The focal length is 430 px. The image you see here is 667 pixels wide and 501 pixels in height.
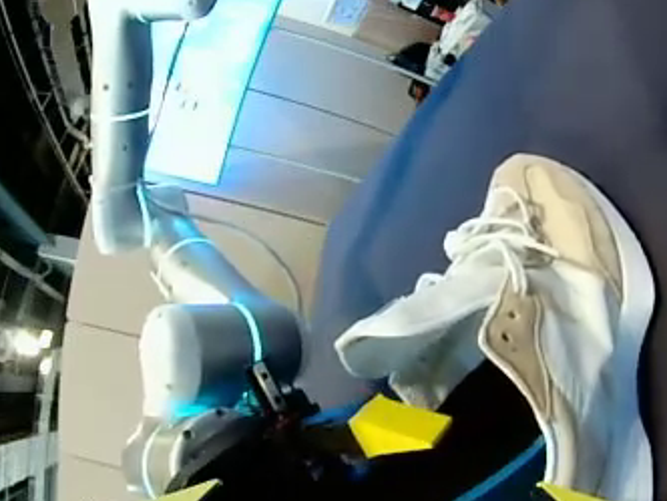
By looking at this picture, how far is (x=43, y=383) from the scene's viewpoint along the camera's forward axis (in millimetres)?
5343

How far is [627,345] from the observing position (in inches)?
6.91

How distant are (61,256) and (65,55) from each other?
10.017 ft

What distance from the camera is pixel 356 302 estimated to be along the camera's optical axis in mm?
735

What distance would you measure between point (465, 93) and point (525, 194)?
35.6 centimetres

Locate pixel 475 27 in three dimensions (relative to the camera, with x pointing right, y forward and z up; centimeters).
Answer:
(72.3, 202.8, 126.9)

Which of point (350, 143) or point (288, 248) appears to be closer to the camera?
point (288, 248)

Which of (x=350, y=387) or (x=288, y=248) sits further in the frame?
(x=288, y=248)

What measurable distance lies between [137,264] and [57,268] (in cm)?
485.3

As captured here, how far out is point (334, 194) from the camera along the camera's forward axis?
2480 millimetres

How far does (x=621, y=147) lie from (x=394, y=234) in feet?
1.363

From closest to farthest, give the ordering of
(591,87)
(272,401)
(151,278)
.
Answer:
(272,401)
(591,87)
(151,278)

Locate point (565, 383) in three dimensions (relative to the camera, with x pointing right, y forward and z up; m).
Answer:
(0.099, 0.155, -0.054)

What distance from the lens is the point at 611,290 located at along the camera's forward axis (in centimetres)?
18.6

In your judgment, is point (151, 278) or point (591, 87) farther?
point (151, 278)

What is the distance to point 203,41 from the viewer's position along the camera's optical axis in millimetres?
1859

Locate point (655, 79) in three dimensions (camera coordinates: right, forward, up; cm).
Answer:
(21.7, 21.9, 13.5)

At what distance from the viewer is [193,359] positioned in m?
0.281

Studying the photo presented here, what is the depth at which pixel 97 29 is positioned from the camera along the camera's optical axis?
0.475 m

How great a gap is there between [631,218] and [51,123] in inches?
277.69

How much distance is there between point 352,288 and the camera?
2.596 feet

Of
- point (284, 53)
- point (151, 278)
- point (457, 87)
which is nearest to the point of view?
point (457, 87)

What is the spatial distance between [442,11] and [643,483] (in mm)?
2774
